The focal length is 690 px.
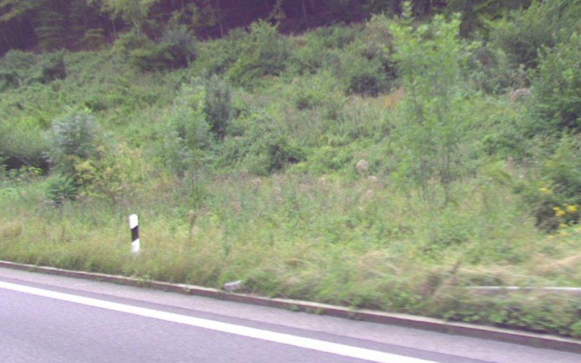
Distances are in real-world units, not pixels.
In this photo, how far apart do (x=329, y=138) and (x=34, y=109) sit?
39366mm

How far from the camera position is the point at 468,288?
24.4 feet

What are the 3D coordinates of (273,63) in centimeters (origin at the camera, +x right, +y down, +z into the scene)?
(-144, -1039, 6302)

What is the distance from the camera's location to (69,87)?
67.3 metres

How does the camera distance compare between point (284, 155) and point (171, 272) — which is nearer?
point (171, 272)

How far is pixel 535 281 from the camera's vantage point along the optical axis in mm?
6979

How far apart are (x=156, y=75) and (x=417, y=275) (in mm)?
60281

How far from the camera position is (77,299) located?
10.6 metres

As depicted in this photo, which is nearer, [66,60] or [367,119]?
[367,119]

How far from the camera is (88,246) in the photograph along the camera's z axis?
13874mm

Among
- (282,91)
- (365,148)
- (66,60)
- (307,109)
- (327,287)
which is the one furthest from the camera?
(66,60)

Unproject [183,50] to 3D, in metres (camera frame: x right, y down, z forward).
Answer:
(-10.18, -12.32, 68.31)

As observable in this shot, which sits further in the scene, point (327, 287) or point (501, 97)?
point (501, 97)

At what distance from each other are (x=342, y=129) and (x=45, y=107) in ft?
127

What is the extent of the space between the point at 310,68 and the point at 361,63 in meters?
7.90

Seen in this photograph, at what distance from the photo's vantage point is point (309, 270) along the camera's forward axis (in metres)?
9.77

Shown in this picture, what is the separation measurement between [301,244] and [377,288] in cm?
418

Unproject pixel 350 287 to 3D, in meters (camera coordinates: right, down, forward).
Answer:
(0.76, 1.28, 8.48)

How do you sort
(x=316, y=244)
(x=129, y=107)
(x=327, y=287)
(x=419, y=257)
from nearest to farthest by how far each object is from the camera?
1. (x=327, y=287)
2. (x=419, y=257)
3. (x=316, y=244)
4. (x=129, y=107)

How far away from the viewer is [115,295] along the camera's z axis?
423 inches

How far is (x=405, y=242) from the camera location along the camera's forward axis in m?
10.1

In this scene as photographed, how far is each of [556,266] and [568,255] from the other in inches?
18.3

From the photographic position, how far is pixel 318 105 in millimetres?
41526
